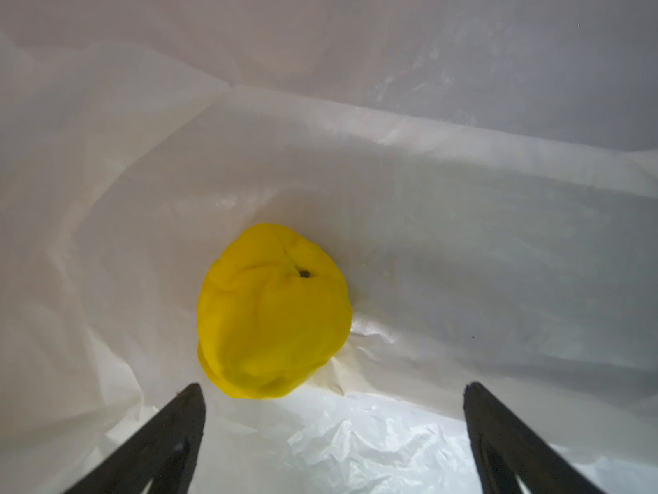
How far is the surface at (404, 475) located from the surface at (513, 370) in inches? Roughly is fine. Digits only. 3
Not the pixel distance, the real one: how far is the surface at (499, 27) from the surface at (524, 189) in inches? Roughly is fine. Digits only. 3
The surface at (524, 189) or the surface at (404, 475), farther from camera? surface at (404, 475)
